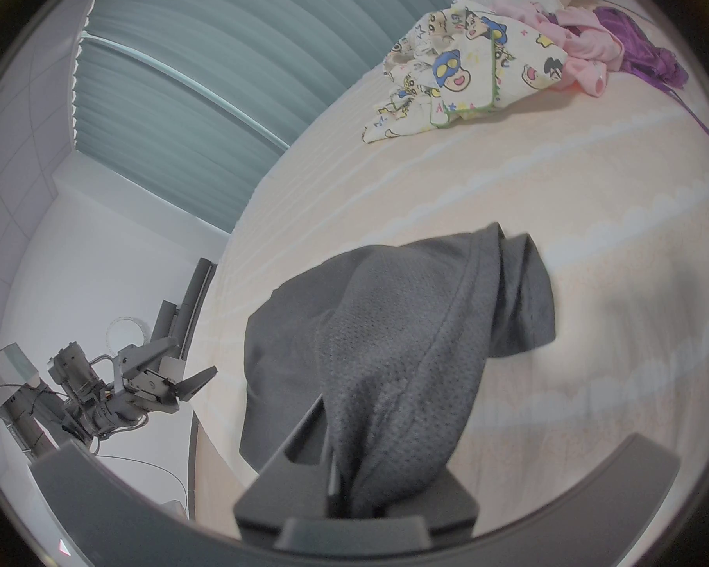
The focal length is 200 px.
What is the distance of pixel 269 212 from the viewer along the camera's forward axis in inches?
23.27

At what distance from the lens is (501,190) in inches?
4.70

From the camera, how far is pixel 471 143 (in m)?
0.151

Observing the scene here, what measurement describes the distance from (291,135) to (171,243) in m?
1.830

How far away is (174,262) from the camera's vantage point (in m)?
1.861

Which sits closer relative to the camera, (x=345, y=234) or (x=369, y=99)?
(x=345, y=234)

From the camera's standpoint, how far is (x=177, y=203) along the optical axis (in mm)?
1805

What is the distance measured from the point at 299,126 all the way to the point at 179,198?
1.675 metres

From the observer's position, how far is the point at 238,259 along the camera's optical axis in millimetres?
661

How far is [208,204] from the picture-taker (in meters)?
1.870

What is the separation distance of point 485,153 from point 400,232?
0.104 metres

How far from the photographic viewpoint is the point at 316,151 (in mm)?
531

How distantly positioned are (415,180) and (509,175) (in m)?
0.090

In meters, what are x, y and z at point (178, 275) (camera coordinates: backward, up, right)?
(-1.880, 0.093, -2.051)

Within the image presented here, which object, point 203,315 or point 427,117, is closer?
point 427,117

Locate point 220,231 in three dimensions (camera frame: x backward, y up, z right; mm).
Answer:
(-2256, 662, -1715)

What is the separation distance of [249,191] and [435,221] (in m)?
2.153

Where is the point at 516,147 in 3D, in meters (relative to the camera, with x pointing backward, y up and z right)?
(-0.117, 0.109, 0.131)

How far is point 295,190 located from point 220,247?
2343 mm

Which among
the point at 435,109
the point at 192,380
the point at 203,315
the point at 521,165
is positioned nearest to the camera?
the point at 521,165

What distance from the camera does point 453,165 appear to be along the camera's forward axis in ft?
0.518

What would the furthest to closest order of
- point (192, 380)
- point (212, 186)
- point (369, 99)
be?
point (212, 186) → point (369, 99) → point (192, 380)

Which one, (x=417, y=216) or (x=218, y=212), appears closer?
(x=417, y=216)
